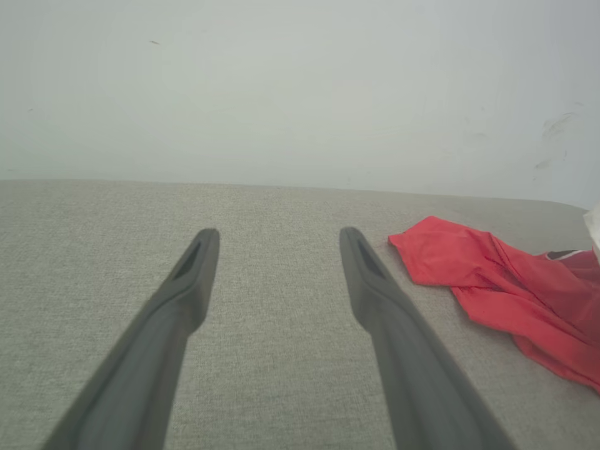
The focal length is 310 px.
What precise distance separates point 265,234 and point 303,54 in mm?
346

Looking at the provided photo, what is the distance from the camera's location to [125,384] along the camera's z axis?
0.056 metres

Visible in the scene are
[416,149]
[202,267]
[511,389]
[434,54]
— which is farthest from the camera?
[416,149]

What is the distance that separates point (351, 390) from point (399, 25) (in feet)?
1.817

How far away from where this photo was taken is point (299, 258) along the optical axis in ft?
0.968

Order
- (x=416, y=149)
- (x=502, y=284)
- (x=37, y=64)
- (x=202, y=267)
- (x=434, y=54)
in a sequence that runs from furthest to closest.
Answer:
1. (x=416, y=149)
2. (x=434, y=54)
3. (x=37, y=64)
4. (x=502, y=284)
5. (x=202, y=267)

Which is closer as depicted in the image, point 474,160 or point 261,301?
point 261,301

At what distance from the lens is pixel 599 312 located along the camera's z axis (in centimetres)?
24.3

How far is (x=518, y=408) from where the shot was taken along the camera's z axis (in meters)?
0.206

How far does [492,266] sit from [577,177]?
74.8 cm

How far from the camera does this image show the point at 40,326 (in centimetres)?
19.6

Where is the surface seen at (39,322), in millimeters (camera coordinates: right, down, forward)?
(-179, 68, 198)

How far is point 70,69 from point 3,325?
1.397 ft

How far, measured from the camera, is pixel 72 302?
21.6 centimetres

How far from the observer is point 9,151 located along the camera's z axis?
1.587 ft

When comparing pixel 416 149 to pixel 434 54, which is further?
pixel 416 149

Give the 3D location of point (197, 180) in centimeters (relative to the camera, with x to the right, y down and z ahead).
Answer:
(-19.8, -8.5, 57.6)

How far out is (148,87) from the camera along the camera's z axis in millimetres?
476

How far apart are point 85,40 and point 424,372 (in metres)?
0.588

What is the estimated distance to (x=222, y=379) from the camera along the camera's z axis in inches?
7.46

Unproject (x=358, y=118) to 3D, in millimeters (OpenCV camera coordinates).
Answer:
(110, -203, 576)

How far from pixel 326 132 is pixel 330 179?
9.8 cm

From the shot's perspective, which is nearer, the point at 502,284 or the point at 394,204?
the point at 502,284
